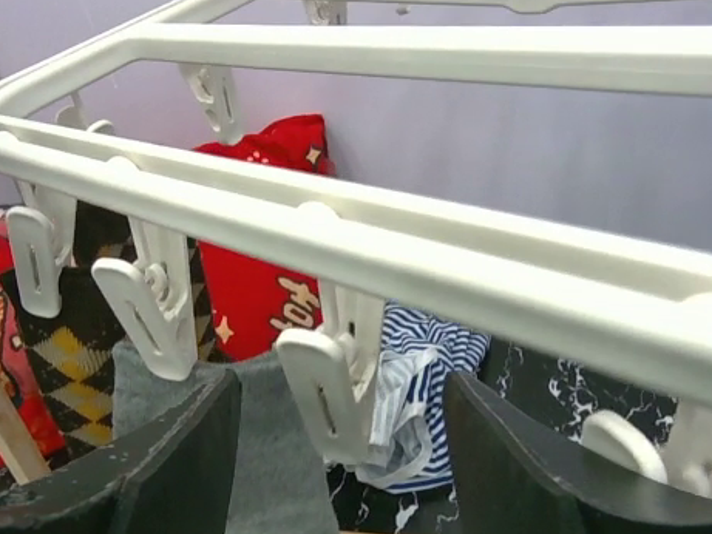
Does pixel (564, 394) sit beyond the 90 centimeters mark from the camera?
no

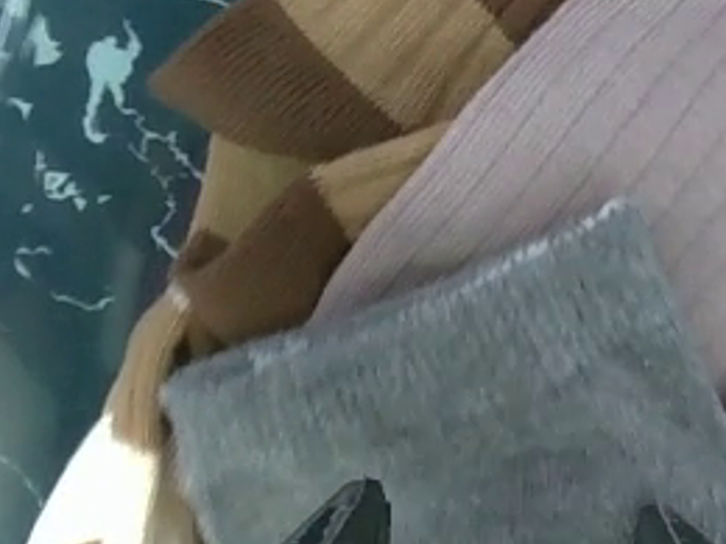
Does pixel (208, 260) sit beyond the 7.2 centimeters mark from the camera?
yes

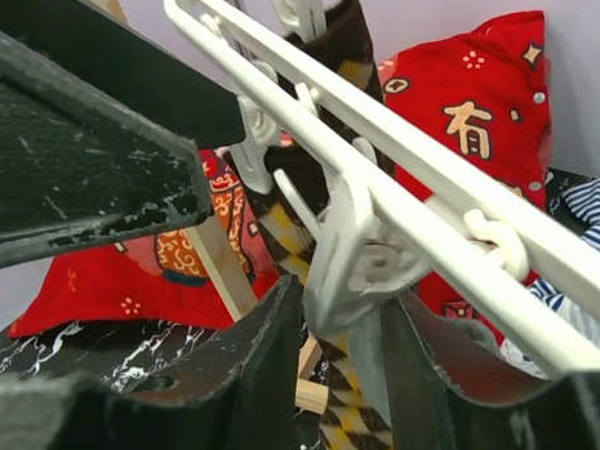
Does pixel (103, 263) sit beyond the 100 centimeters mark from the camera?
no

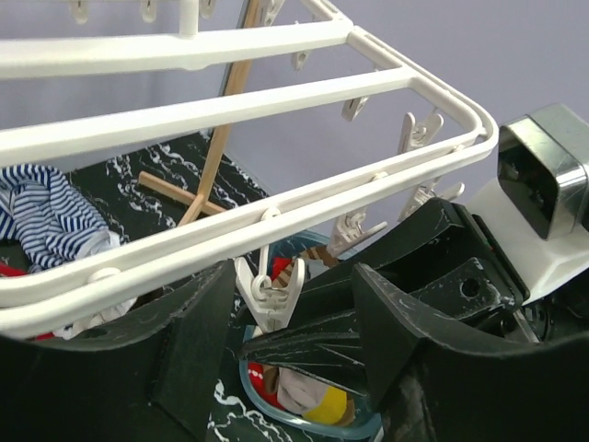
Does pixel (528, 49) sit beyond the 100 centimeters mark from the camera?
no

